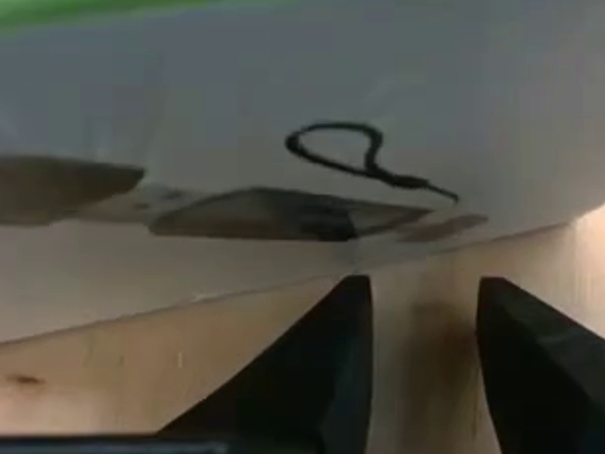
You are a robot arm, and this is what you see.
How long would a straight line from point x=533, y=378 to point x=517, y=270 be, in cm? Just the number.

4

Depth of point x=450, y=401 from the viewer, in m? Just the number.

0.11

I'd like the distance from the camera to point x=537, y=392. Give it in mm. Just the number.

77

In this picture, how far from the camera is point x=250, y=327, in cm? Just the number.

11

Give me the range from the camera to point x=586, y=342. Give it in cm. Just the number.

8

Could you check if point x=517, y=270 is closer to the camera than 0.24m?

Yep.

